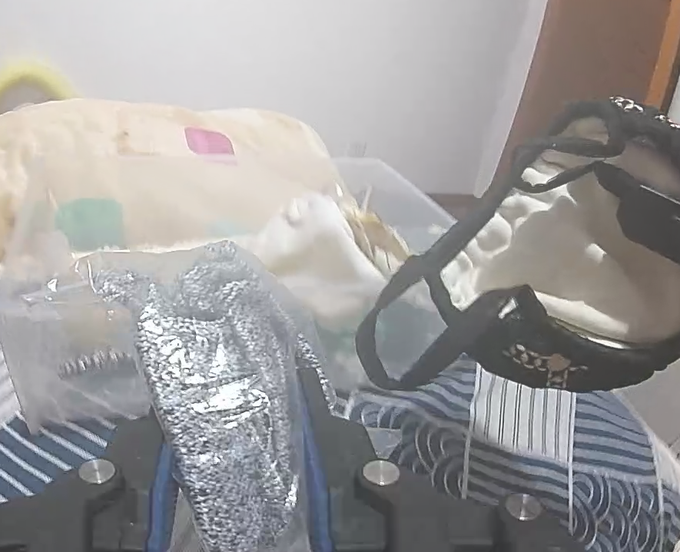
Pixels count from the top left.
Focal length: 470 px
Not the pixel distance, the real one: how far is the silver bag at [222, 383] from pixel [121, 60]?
1.464 metres

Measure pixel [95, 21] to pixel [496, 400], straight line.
1.425 metres

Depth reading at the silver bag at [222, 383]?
0.099 metres

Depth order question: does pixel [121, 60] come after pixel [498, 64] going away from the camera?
no

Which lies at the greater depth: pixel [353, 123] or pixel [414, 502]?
pixel [353, 123]

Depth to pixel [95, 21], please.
1.112 metres

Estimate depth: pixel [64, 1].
1.021 metres

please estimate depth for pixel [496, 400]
0.273 metres

